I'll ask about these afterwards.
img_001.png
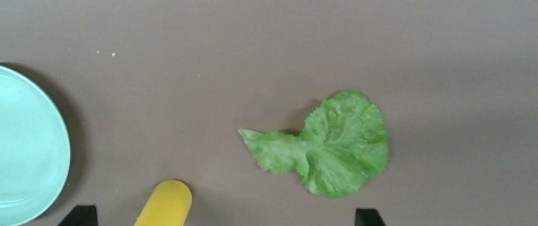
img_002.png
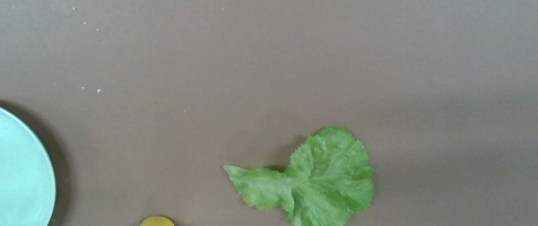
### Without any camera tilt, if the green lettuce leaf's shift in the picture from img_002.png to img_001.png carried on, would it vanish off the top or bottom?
Top.

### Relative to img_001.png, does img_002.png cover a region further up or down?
Up.

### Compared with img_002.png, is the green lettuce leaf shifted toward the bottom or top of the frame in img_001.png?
Top.

